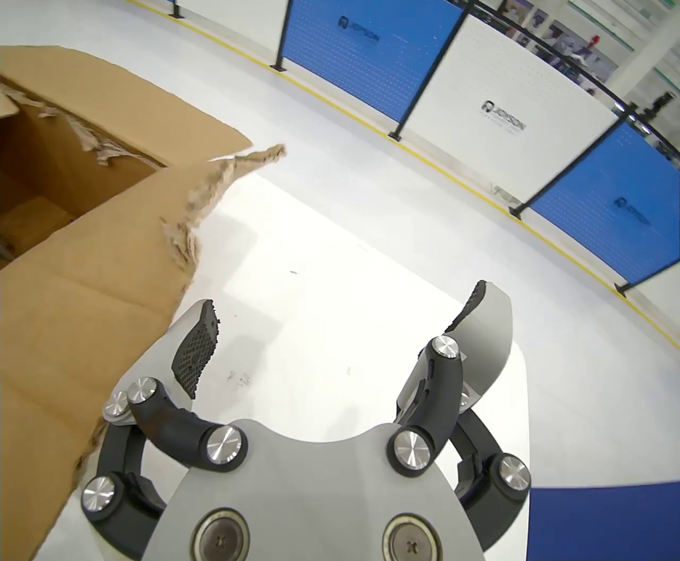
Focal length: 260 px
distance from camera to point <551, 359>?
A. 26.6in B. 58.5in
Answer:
B. 58.5in
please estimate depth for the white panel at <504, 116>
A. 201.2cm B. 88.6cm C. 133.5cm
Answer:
A. 201.2cm
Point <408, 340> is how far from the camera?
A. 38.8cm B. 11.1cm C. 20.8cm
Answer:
A. 38.8cm
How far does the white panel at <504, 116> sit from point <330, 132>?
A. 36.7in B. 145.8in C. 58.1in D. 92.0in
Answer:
C. 58.1in
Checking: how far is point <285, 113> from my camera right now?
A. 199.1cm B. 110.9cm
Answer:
A. 199.1cm
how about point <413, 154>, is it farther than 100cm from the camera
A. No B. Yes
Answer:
B. Yes
